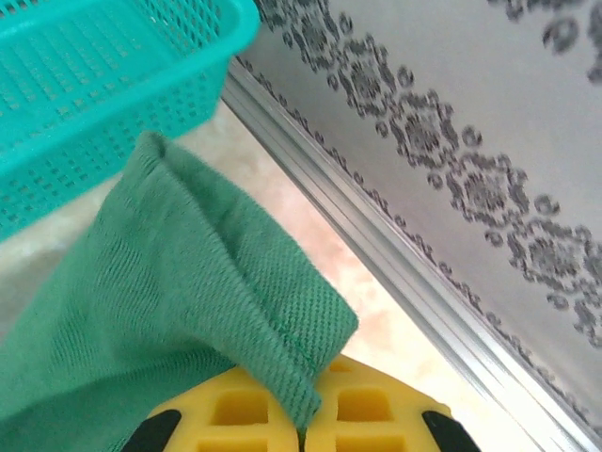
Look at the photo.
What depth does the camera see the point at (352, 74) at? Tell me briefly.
About 287 mm from the camera.
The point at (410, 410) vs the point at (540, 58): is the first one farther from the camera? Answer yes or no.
no
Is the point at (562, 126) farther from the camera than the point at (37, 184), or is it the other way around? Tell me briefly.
Looks like the point at (37, 184).
